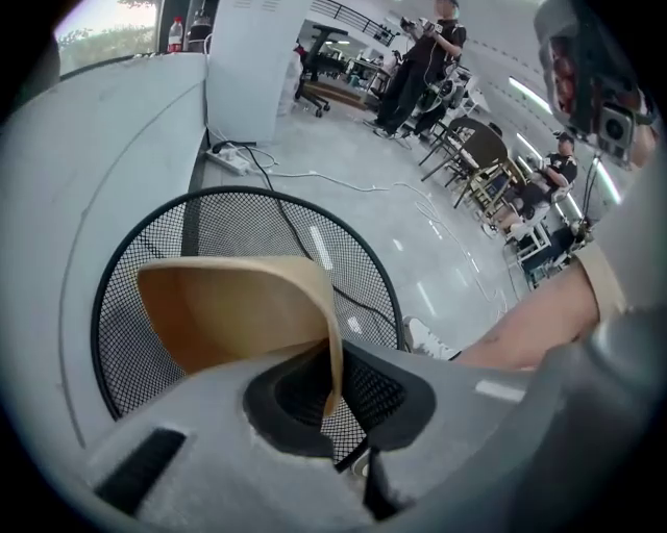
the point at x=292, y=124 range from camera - 82.4 centimeters
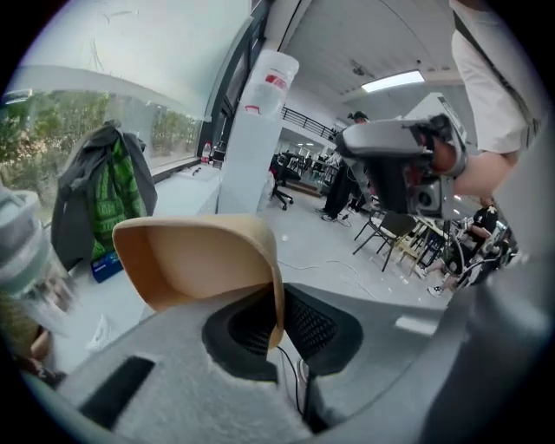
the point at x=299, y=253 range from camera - 107.1 centimeters
